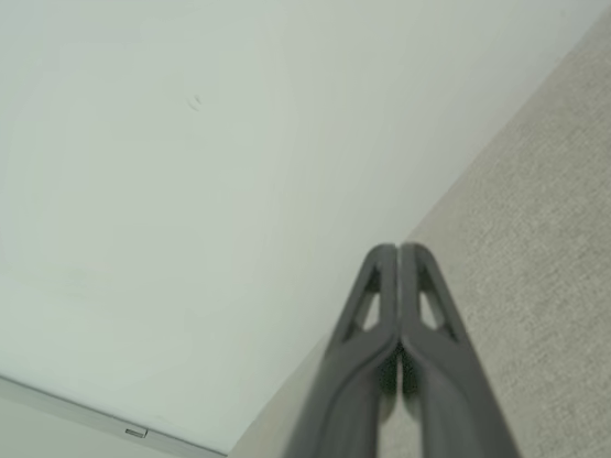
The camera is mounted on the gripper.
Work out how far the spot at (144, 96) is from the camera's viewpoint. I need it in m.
0.659 meters from the camera.
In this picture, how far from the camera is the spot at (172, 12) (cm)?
About 59.7 centimeters.
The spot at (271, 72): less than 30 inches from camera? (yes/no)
yes
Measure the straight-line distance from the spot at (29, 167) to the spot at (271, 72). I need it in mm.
About 349 millimeters, straight-line.
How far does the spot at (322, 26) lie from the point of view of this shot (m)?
About 0.577 meters.
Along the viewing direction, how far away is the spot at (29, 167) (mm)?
Around 744 millimeters.
